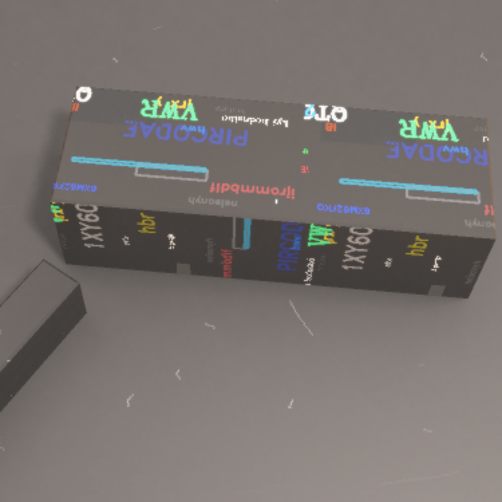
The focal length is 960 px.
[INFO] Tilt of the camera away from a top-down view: 30°
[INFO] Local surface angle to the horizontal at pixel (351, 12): 0°
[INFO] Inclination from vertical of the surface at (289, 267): 0°
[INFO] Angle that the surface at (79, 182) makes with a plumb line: 90°
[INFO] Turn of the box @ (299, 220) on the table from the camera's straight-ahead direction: 89°
